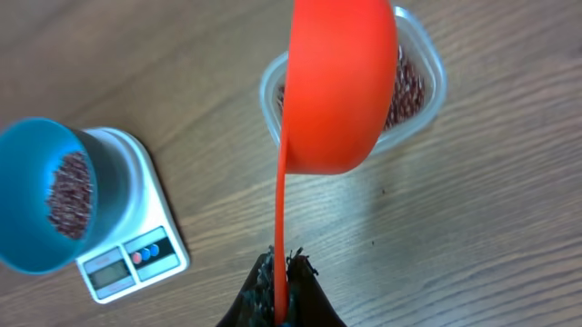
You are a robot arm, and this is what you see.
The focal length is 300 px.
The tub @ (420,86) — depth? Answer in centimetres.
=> Seen from the camera, the tub @ (420,86) lies at a depth of 27.4 cm.
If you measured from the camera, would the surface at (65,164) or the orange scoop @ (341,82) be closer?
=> Of the surface at (65,164) and the orange scoop @ (341,82), the shallower in depth is the orange scoop @ (341,82).
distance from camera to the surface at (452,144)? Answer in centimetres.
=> The z-distance from the camera to the surface at (452,144) is 30.7 cm.
